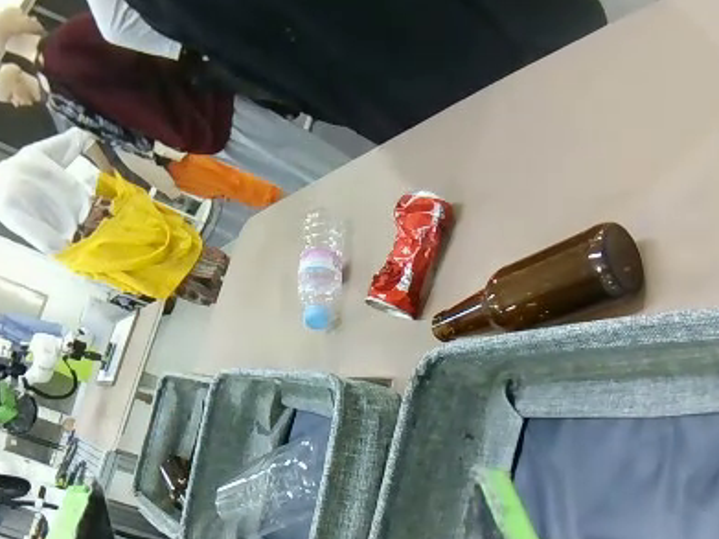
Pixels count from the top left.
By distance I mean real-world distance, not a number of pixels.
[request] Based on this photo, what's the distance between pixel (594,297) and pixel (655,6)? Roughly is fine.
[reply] 11in
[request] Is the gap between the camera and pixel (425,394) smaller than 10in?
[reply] No
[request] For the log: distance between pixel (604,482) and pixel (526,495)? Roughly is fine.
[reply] 3in
